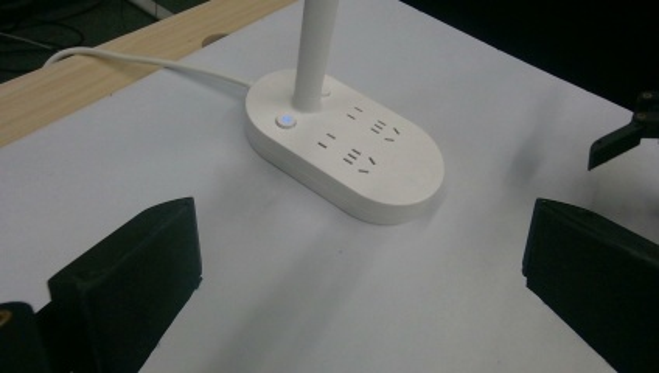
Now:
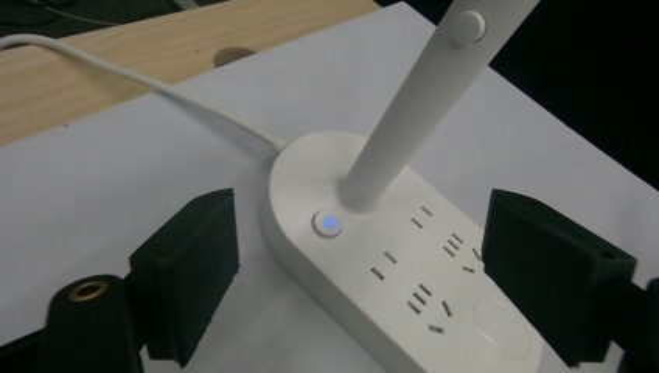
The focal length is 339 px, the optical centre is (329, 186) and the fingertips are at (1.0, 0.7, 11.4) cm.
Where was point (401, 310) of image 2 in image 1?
[339, 162]
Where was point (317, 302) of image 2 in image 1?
[286, 173]
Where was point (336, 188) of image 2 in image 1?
[291, 101]
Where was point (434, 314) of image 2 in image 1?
[362, 164]
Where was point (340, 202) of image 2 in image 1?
[294, 108]
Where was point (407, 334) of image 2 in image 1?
[343, 174]
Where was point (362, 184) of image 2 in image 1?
[302, 92]
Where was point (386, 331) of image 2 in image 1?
[328, 173]
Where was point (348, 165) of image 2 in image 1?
[293, 85]
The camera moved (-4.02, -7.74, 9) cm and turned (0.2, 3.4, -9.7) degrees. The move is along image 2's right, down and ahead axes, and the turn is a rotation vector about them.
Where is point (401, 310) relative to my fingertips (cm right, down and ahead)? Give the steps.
Same point in image 1: (339, 162)
Lens distortion: small
With the camera's turn undone = (339, 162) rotated by (-0.2, -3.4, 9.7) degrees = (323, 164)
Disparity in y = 164 − 310 = -146 px
Pixels from centre = 164 − 186 = -22 px
Depth = (focal length × move down − pixels from centre × move ahead) / disparity = (339 × (-7.74) − (-22) × 9) / (-146) = (-2623.86 − (-198)) / (-146) = -2425.86 / (-146) = 16.6 cm
Right of the camera = (x − centre x) × depth / focal length = (401 − 329) × 16.6 / 339 = 3.5 cm
Down from the camera = (y − centre y) × depth / focal length = (310 − 186) × 16.6 / 339 = 6.1 cm
Offset = (right, down, depth) − fingertips = (3.5, 6.1, 16.6) − (1.0, 0.7, 11.4) = (2.5, 5.4, 5.2) cm
Between the fingers? no
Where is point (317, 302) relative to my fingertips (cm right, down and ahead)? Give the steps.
Same point in image 1: (286, 173)
Lens distortion: small
With the camera's turn undone = (286, 173) rotated by (-0.2, -3.4, 9.7) degrees = (268, 165)
Disparity in y = 165 − 302 = -137 px
Pixels from centre = 165 − 186 = -21 px
Depth = (focal length × move down − pixels from centre × move ahead) / disparity = (339 × (-7.74) − (-21) × 9) / (-137) = (-2623.86 − (-189)) / (-137) = -2434.86 / (-137) = 17.8 cm
Right of the camera = (x − centre x) × depth / focal length = (317 − 329) × 17.8 / 339 = -0.6 cm
Down from the camera = (y − centre y) × depth / focal length = (302 − 186) × 17.8 / 339 = 6.1 cm
Offset = (right, down, depth) − fingertips = (-0.6, 6.1, 17.8) − (1.0, 0.7, 11.4) = (-1.6, 5.4, 6.4) cm
Between the fingers? no
